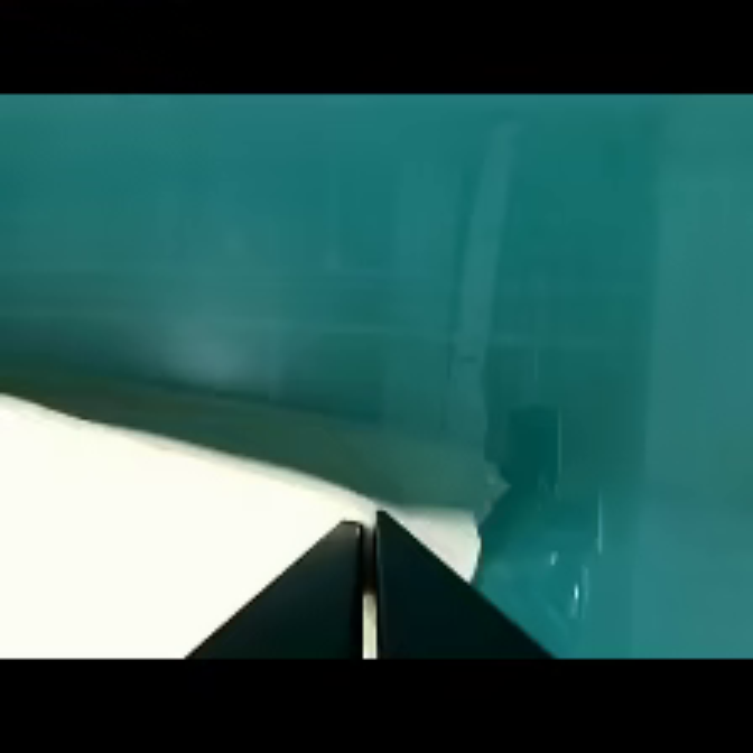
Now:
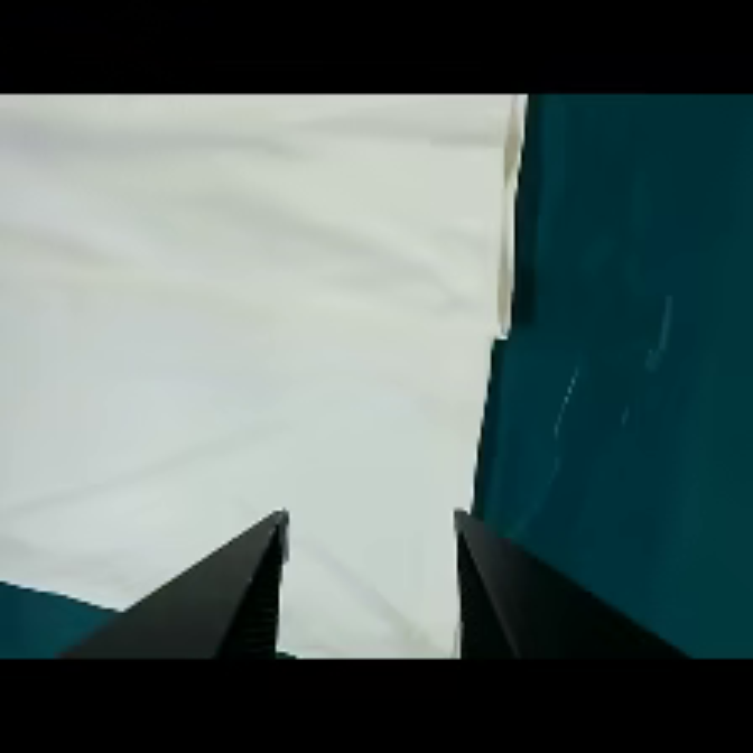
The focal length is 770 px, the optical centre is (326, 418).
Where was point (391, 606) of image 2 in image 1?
out of view
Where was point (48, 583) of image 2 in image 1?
out of view
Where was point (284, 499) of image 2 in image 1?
out of view
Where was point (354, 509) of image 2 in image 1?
out of view
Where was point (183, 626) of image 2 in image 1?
on the gripper
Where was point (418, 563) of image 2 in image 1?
out of view
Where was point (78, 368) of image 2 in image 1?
out of view
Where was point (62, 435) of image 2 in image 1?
out of view
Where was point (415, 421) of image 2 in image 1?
out of view
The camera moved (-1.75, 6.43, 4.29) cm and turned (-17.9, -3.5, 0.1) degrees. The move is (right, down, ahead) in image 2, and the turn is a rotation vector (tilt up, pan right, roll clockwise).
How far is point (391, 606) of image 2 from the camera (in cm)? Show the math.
Same point in image 1: out of view, so can't triangulate
Depth by eye ≈ 39.5 cm
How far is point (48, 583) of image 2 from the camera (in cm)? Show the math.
Same point in image 1: out of view, so can't triangulate
Depth by eye ≈ 45.3 cm
